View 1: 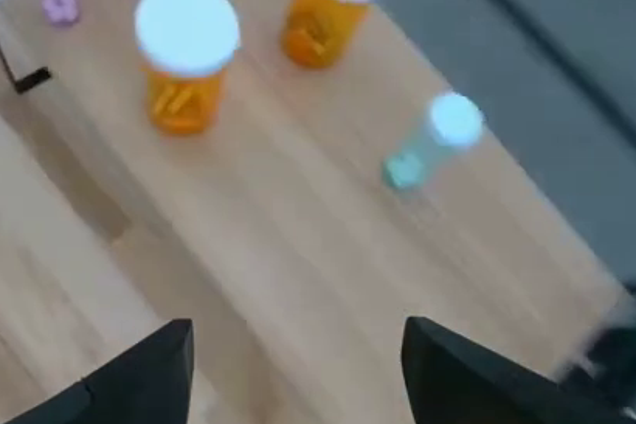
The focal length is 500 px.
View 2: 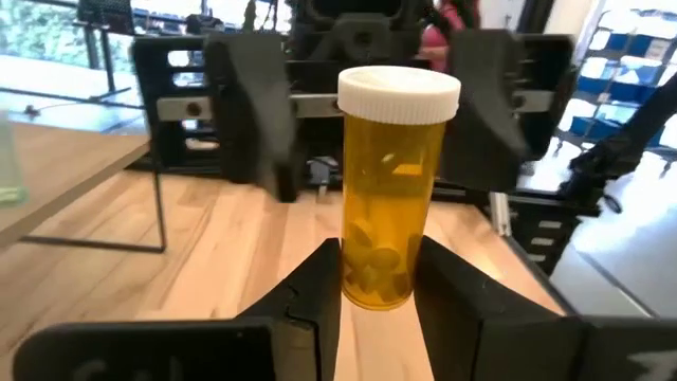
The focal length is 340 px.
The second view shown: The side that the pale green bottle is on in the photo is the left.
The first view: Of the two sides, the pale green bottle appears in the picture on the right.
